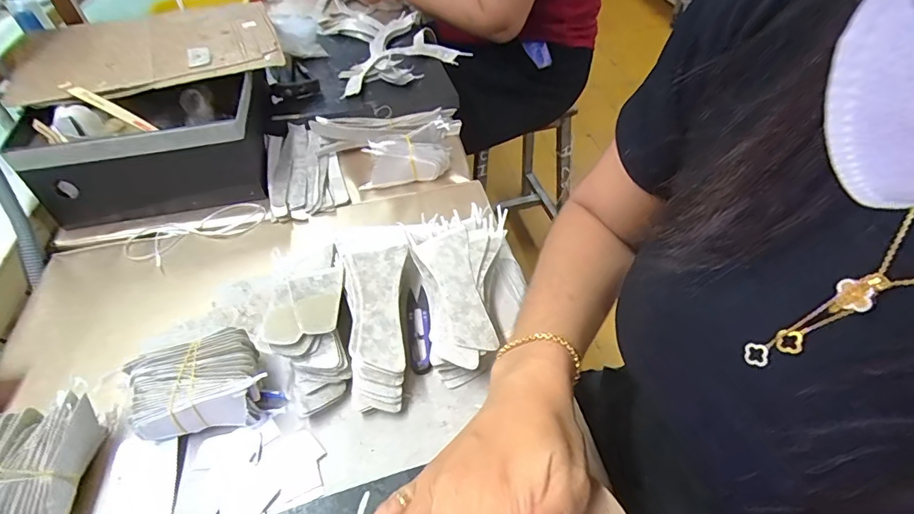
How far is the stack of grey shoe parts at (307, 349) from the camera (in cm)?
43.3
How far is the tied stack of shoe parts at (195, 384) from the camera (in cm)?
39.7
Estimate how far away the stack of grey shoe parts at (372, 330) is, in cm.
44.9
